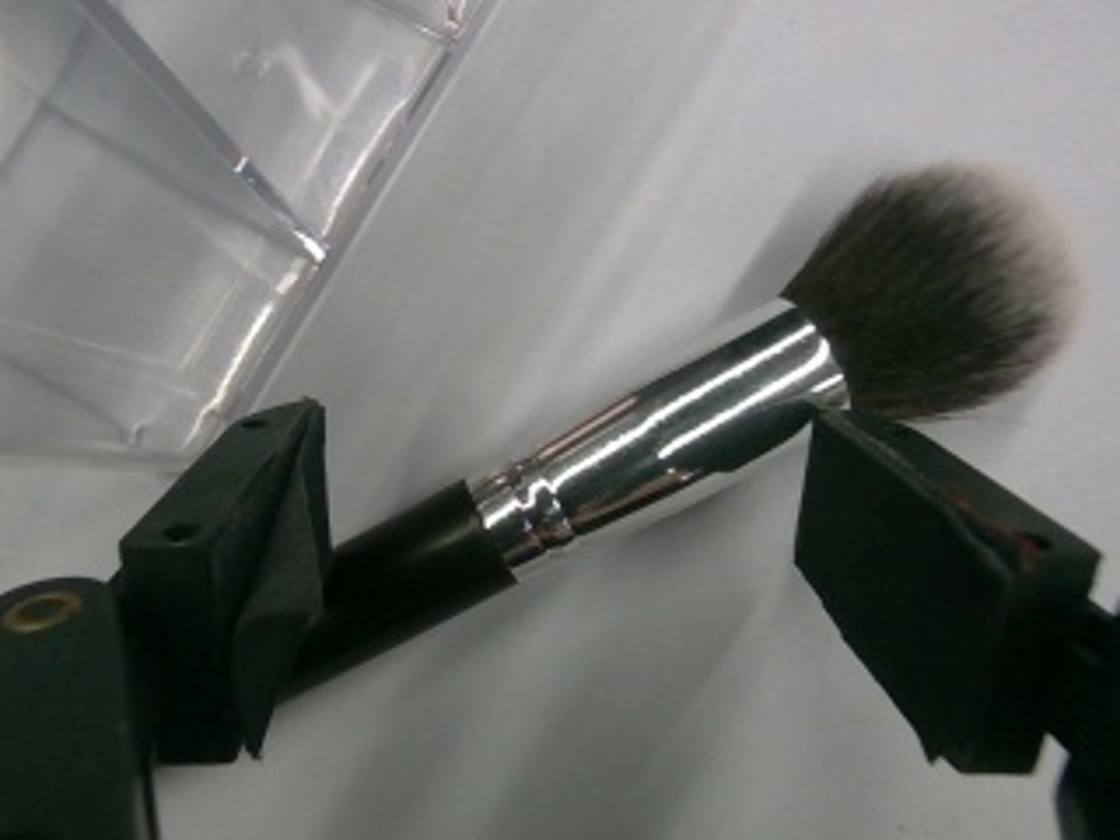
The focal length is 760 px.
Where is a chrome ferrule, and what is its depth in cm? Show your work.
Location: (666, 446)
Edge pixels: (499, 544), (828, 345)
Size in pixels = √((828 − 499)² + (544 − 345)²) = 385 px
Physical size ≈ 5.1 cm
Distance from the camera = focal length × physical size ÷ size in pixels = 760 × 5.1 ÷ 385 = 10.1 cm
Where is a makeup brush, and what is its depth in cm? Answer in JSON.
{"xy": [918, 316], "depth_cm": 9.8}
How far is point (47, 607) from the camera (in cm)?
6.3
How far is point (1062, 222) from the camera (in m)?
0.117
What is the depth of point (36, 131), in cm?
12.9
